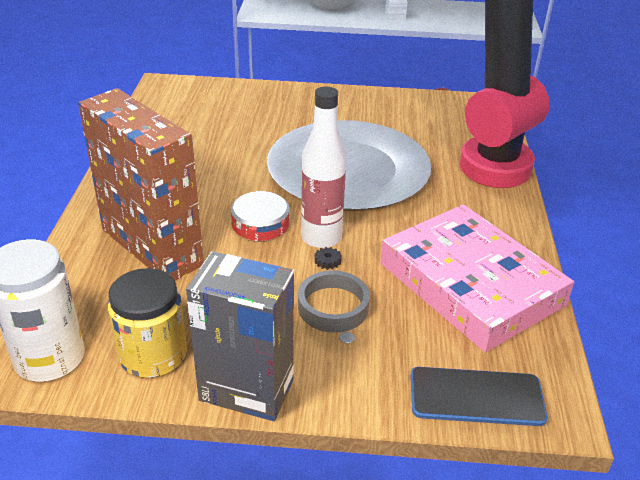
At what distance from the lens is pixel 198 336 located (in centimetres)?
78.4

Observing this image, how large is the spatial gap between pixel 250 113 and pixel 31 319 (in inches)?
26.88

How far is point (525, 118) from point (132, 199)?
23.52 inches

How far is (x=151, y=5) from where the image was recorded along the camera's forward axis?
4002 mm

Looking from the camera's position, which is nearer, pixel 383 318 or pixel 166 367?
pixel 166 367

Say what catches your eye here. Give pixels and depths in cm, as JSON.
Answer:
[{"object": "jar", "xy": [38, 311], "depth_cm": 80.0}, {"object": "gear", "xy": [328, 258], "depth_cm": 104.0}]

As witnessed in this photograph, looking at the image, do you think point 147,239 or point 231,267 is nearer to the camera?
point 231,267

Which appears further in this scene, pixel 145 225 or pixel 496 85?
pixel 496 85

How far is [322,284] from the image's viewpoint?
1002 mm

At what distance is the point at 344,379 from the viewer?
2.899 ft

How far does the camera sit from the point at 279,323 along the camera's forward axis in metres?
0.762

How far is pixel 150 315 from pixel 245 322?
13.0 cm

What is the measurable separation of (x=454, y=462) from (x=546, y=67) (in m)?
2.315

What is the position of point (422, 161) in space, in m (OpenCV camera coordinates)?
(0.169, -0.130, 1.240)

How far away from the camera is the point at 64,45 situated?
3.579 m

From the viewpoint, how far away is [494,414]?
33.01 inches

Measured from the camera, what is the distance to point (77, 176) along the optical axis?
271.0 cm

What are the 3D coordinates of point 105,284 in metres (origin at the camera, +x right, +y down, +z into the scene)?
(-0.287, 0.059, 1.003)
